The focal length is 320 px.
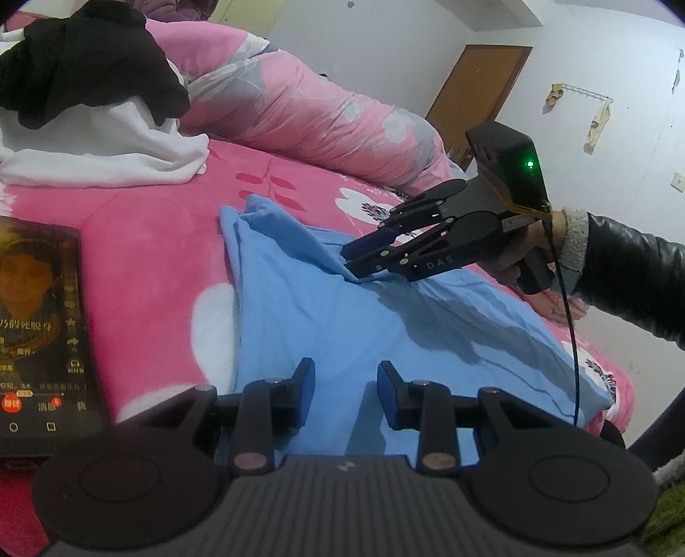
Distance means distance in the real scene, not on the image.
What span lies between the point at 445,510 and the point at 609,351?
5.436ft

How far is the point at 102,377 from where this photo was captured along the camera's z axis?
9.5 centimetres

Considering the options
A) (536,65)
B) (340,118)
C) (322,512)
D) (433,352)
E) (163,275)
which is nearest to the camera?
(322,512)

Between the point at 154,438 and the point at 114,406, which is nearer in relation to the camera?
the point at 154,438

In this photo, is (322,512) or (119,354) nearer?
(322,512)

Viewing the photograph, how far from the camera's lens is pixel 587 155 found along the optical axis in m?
1.303

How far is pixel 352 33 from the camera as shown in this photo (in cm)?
201.3

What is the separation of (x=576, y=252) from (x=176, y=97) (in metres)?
0.502

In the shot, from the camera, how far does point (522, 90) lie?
5.636 feet

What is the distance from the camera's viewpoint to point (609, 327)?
1.139 metres

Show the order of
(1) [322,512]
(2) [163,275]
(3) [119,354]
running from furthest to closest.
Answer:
(2) [163,275], (3) [119,354], (1) [322,512]

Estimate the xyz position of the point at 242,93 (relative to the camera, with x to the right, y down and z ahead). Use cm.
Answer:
(-19.7, -39.0, 51.3)

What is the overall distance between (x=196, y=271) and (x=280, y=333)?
67mm

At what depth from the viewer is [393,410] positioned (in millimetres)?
105

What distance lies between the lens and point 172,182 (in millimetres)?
296

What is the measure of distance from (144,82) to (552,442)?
42.8 cm

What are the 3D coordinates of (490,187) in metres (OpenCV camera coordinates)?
(0.129, -0.093, 0.250)

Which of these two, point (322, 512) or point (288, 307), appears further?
point (288, 307)

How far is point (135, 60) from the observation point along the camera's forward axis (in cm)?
21.5

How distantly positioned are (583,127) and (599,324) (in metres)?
1.162

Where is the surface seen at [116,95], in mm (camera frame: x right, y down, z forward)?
(-231, -201, 215)

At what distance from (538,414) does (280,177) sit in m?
0.536

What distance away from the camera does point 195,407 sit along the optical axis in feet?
0.264
